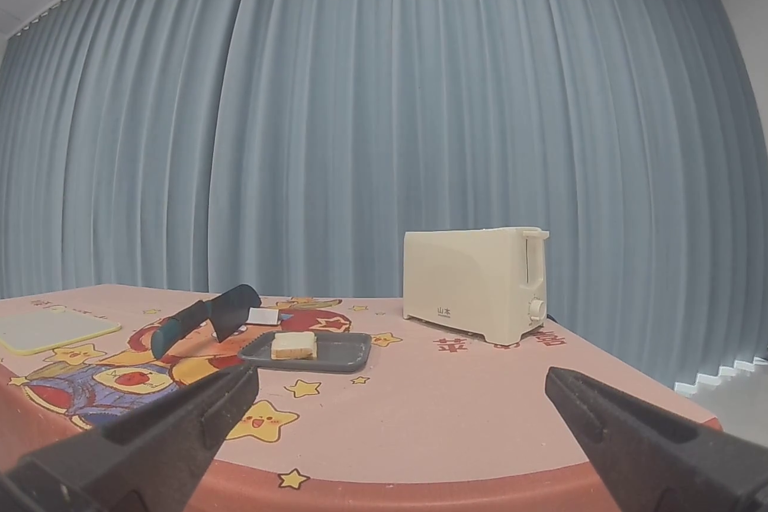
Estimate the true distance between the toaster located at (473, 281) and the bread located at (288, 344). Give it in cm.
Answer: 25.7 centimetres
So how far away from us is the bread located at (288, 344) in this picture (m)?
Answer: 0.338 metres
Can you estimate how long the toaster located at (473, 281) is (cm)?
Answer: 23.3 centimetres
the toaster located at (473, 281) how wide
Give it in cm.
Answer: 14.7 centimetres
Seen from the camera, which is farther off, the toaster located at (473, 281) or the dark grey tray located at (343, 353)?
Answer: The toaster
